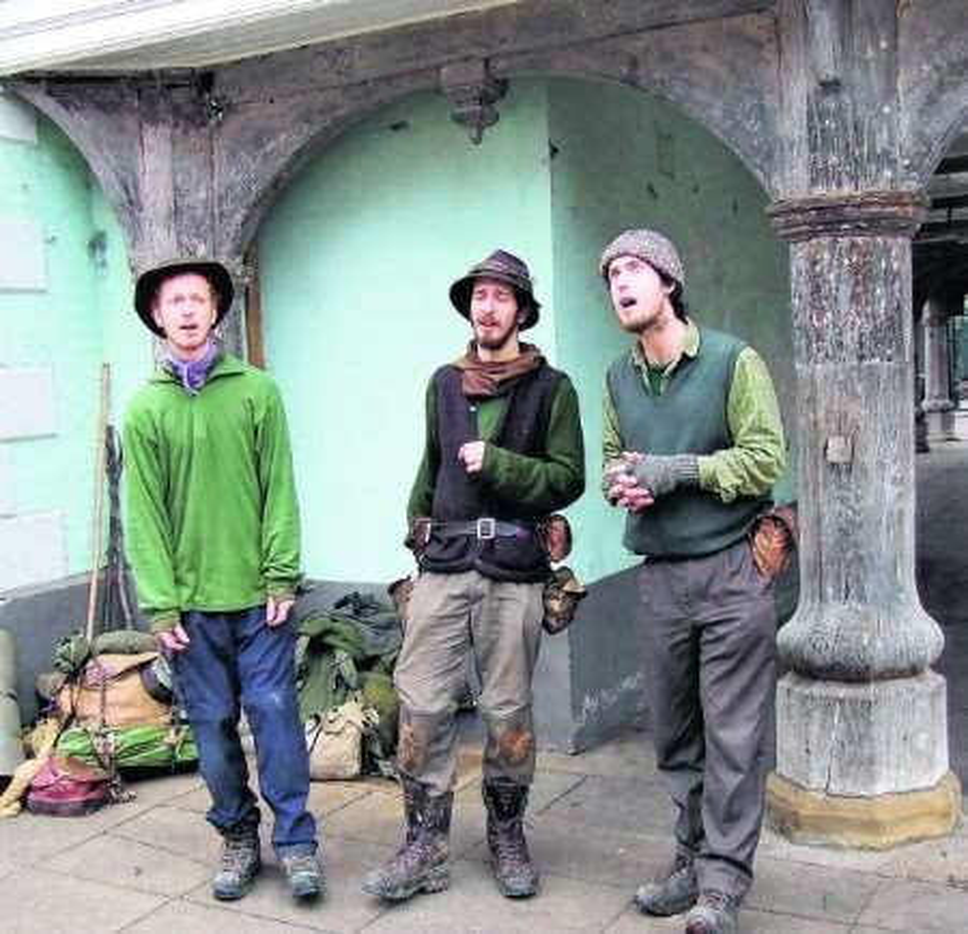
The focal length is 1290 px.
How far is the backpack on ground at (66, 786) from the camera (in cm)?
482.0
